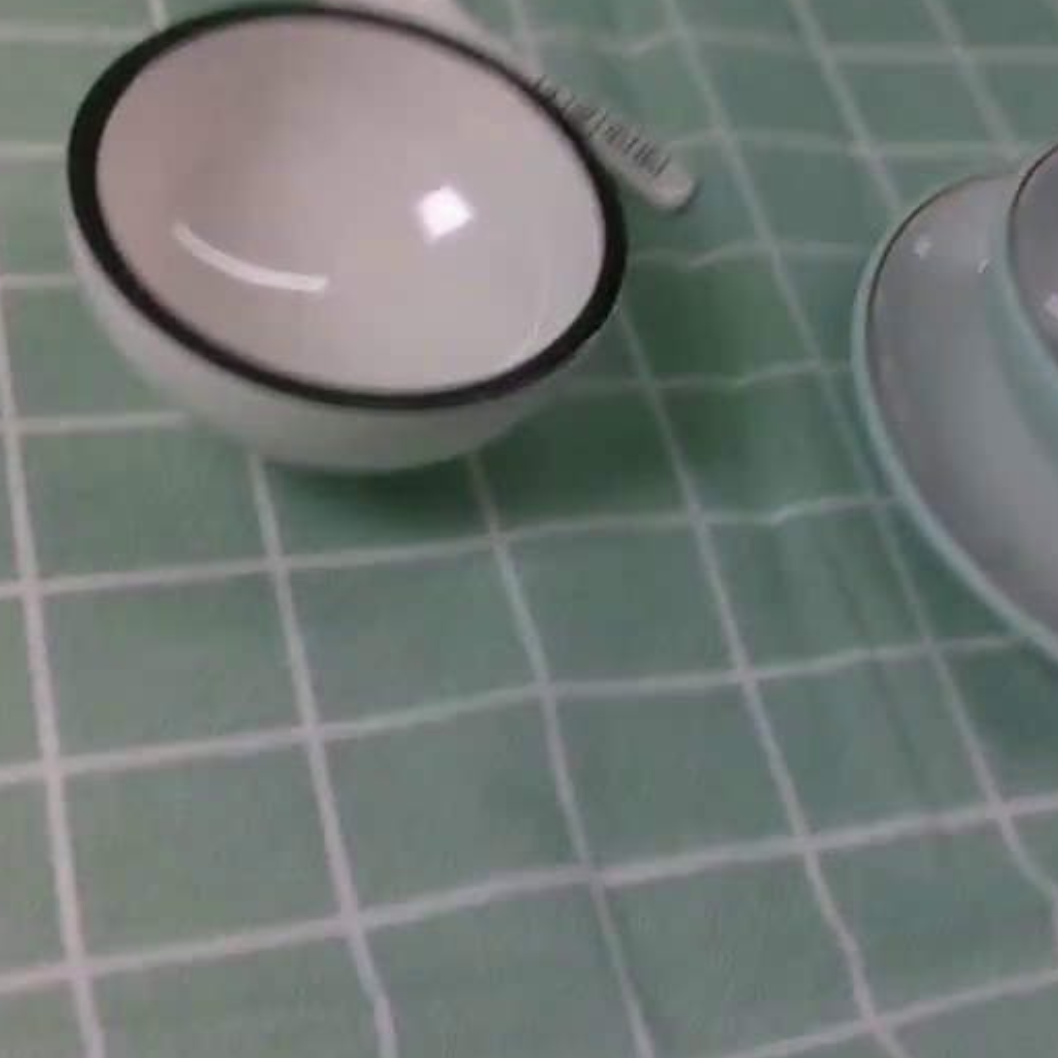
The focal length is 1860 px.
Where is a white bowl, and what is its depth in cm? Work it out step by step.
Position in the image: (344, 234)
Endpoints: (91, 89), (565, 368)
Size in pixels = √((565 − 91)² + (368 − 89)²) = 550 px
Physical size ≈ 11.1 cm
Depth = focal length × physical size / size in pixels = 1860 × 11.1 / 550 = 37.5 cm
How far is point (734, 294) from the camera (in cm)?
47.3
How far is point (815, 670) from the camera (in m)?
0.412
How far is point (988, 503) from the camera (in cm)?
43.9
